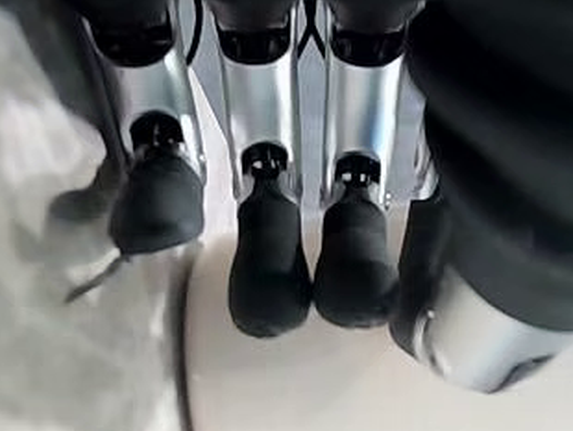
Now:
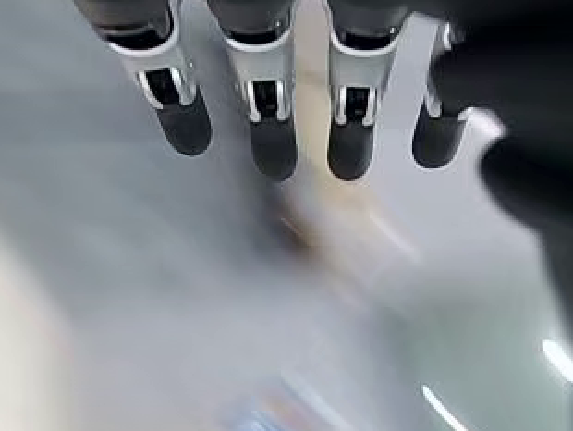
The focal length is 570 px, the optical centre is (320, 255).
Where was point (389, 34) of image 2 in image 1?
on the gripper
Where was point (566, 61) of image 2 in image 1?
on the gripper
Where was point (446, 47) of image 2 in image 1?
on the gripper
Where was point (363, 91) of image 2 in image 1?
on the gripper
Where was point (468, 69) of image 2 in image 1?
on the gripper
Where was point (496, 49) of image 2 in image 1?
on the gripper
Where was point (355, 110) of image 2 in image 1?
on the gripper
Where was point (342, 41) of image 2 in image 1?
on the gripper
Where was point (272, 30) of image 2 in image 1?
on the gripper
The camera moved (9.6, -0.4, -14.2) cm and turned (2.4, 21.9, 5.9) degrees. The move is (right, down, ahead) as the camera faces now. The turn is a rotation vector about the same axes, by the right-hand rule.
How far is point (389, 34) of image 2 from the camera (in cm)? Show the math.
Match in image 1: it moves with the camera, so can't triangulate
Estimated depth ≈ 11.3 cm
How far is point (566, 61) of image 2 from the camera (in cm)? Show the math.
Match in image 1: it moves with the camera, so can't triangulate
Estimated depth ≈ 5.7 cm
